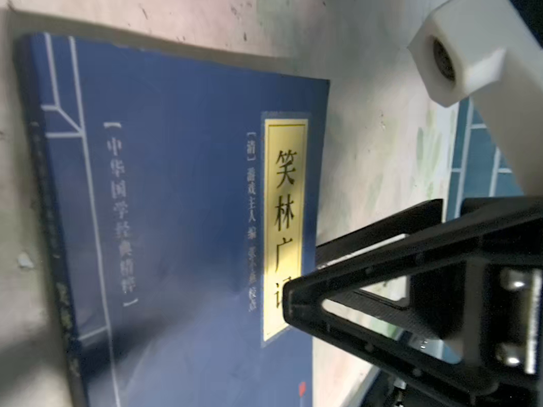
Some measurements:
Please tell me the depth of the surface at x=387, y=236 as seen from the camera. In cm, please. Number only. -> 18.0
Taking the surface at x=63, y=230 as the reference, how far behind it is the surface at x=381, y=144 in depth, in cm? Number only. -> 23.2
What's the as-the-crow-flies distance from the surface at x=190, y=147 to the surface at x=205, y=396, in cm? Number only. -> 8.6
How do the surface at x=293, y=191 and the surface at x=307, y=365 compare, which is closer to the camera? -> surface at x=293, y=191
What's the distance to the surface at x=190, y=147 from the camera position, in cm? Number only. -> 11.0
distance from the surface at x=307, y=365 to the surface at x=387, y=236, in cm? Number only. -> 7.5
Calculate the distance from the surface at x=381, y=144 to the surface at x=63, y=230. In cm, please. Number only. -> 27.2
